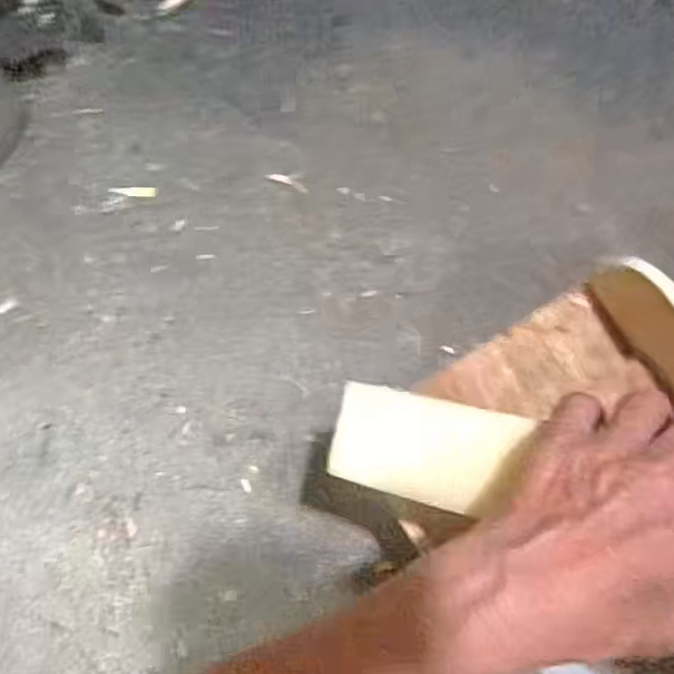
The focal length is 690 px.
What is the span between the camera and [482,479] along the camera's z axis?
33.9 cm

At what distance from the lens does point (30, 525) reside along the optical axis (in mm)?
535

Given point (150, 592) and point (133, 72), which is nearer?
point (150, 592)

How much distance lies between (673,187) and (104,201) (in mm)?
450

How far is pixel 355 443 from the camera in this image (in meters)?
0.371

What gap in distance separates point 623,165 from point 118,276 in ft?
1.336

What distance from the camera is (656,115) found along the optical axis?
56.9 cm

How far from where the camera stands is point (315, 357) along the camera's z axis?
0.545m

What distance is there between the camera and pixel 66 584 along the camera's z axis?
52.5 cm

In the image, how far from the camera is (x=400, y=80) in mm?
577

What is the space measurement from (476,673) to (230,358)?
0.342 metres

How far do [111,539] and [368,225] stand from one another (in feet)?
1.071

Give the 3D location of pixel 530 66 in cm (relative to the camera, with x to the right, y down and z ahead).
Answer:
(14.6, -20.5, 57.4)

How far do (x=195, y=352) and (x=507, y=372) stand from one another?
243mm

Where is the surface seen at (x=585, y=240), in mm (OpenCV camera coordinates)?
(187, -70, 557)

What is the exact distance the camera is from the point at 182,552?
524 millimetres

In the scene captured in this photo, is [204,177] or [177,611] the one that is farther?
[204,177]

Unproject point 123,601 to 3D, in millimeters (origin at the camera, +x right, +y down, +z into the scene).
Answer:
(-173, 213, 520)

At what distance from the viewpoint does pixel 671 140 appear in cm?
56.6

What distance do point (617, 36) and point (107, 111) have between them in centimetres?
41.0
